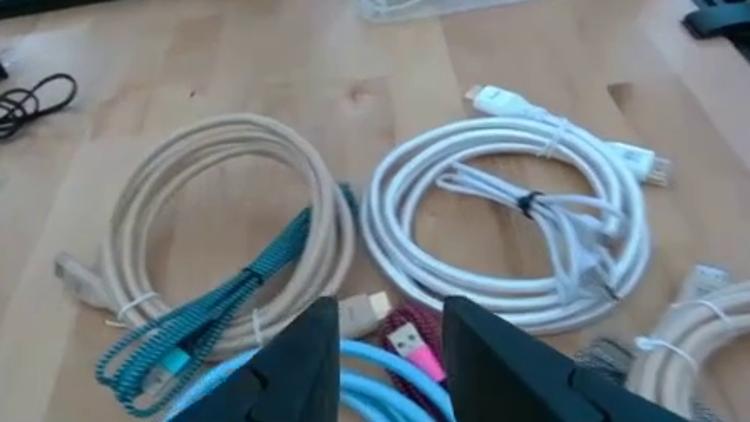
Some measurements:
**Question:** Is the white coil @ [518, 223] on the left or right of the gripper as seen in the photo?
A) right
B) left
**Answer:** A

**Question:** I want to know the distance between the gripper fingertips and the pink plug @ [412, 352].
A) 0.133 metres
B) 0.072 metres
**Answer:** A

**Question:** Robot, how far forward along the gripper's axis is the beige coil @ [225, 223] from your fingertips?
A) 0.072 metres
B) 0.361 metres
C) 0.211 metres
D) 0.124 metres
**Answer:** C

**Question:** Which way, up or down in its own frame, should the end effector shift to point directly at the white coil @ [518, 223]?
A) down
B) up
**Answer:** A

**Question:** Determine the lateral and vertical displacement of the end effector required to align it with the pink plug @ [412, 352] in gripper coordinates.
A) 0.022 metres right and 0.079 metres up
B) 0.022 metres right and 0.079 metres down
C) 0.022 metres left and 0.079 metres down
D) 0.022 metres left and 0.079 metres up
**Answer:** B

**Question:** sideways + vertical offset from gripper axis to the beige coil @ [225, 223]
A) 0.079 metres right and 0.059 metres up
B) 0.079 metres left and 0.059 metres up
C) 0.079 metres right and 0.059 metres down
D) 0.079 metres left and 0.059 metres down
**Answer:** D

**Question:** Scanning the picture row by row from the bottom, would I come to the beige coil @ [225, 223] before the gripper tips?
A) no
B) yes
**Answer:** A

